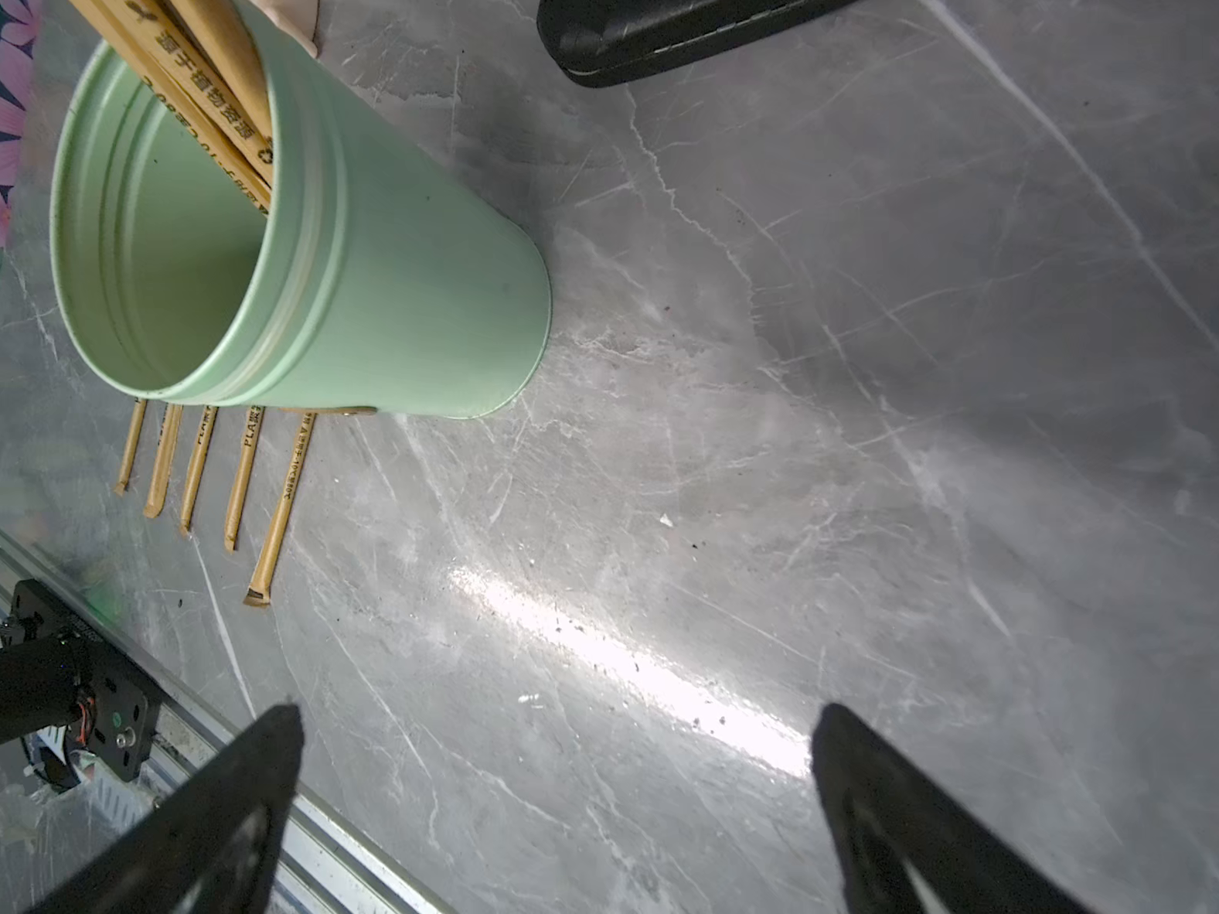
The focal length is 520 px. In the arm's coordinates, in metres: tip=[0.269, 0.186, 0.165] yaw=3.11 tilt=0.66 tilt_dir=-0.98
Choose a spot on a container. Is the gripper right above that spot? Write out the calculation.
Container: pixel (338, 281)
Where the gripper would land: (682, 578)
Error right in the picture ~ -0.068 m
Error up in the picture ~ 0.092 m
Picture right, in the arm's axes = (cos(yaw), sin(yaw)) = (cos(3.11), sin(3.11)) = (-1.000, 0.032)
Picture up, in the arm's axes = (-sin(yaw), cos(yaw)) = (-0.032, -1.000)
Move = error right * picture right + error up * picture up = -0.068 * (-1.000, 0.032) + 0.092 * (-0.032, -1.000) = (0.065, -0.094) m
New position = tip + move = (0.269, 0.186) + (0.065, -0.094) = (0.334, 0.092) m
Length of the move = sqrt(0.065**2 + (-0.094)**2) = 0.114 m
Lined up (within 0.02 m)? 0.114 >= 0.02, so no
